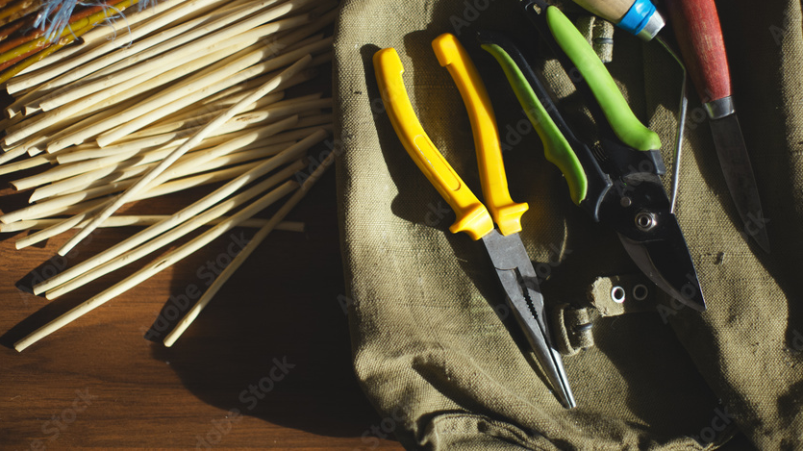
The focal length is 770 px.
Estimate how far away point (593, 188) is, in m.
0.387
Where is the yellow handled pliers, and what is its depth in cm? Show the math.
Position in the image: (465, 201)
Opposite edges: (393, 48), (572, 406)
Size in pixels = sqrt((572 - 393)^2 + (406 - 48)^2) = 400 px
Physical size ≈ 20.7 cm
Distance = focal length * physical size / size in pixels = 770 * 20.7 / 400 = 39.8 cm
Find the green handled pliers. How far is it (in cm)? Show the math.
Position in the image: (605, 162)
Opposite edges: (524, 3), (697, 309)
Size in pixels = sqrt((697 - 524)^2 + (309 - 3)^2) = 352 px
Physical size ≈ 17.7 cm
Distance = focal length * physical size / size in pixels = 770 * 17.7 / 352 = 38.7 cm
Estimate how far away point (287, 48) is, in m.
0.439
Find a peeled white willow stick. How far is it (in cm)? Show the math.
Position in the image: (134, 221)
Opposite edges: (1, 224), (304, 224)
Size in pixels = 304 - 1 = 303 px
Physical size ≈ 17.2 cm
Distance = focal length * physical size / size in pixels = 770 * 17.2 / 303 = 43.7 cm
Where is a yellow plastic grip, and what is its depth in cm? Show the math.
Position in the image: (481, 133)
Opposite edges: (448, 33), (514, 231)
Size in pixels = sqrt((514 - 448)^2 + (231 - 33)^2) = 209 px
Physical size ≈ 10.8 cm
Distance = focal length * physical size / size in pixels = 770 * 10.8 / 209 = 39.8 cm
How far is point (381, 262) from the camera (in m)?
0.400
